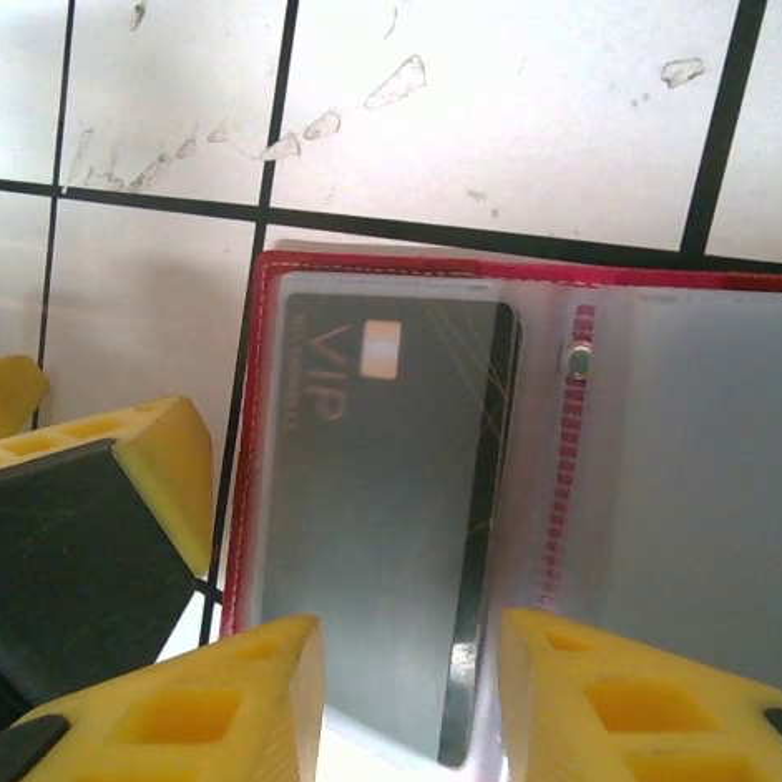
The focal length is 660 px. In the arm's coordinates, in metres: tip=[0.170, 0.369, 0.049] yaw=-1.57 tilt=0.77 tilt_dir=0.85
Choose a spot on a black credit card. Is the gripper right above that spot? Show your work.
Black credit card: pixel (379, 513)
Where the gripper would land: (502, 599)
Gap right in the image ≈ -0.025 m
Gap up in the image ≈ 0.013 m
Image right, in the arm's axes = (cos(yaw), sin(yaw)) = (cos(-1.57), sin(-1.57)) = (0.001, -1.000)
Image up, in the arm's axes = (-sin(yaw), cos(yaw)) = (1.000, 0.001)
Move = gap right · image right + gap up · image up = -0.025 · (0.001, -1.000) + 0.013 · (1.000, 0.001) = (0.013, 0.025) m
New position = tip + move = (0.170, 0.369) + (0.013, 0.025) = (0.183, 0.394) m
Distance to move = √(0.013² + 0.025²) = 0.028 m
Lined up (within 0.02 m)? 0.028 ≥ 0.02, so no
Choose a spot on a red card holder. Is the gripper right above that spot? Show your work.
Red card holder: pixel (578, 299)
Where the gripper would land: (502, 599)
Gap right in the image ≈ 0.015 m
Gap up in the image ≈ 0.051 m
Image right, in the arm's axes = (cos(yaw), sin(yaw)) = (cos(-1.57), sin(-1.57)) = (0.001, -1.000)
Image up, in the arm's axes = (-sin(yaw), cos(yaw)) = (1.000, 0.001)
Move = gap right · image right + gap up · image up = 0.015 · (0.001, -1.000) + 0.051 · (1.000, 0.001) = (0.051, -0.015) m
New position = tip + move = (0.170, 0.369) + (0.051, -0.015) = (0.221, 0.354) m
Distance to move = √(0.051² + (-0.015)²) = 0.053 m
Lined up (within 0.02 m)? 0.053 ≥ 0.02, so no
